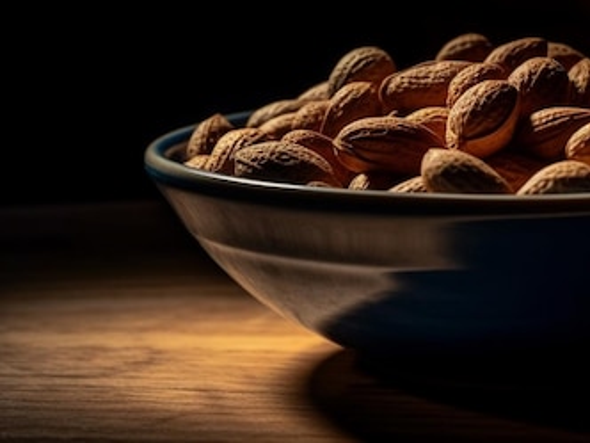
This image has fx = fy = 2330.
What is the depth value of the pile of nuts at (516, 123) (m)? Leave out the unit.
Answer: 0.663
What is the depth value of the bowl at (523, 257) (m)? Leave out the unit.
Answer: 0.600
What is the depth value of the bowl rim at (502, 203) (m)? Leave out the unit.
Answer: 0.589
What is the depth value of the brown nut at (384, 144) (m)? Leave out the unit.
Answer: 0.642
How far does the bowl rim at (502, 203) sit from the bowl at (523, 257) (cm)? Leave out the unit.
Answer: 1.9
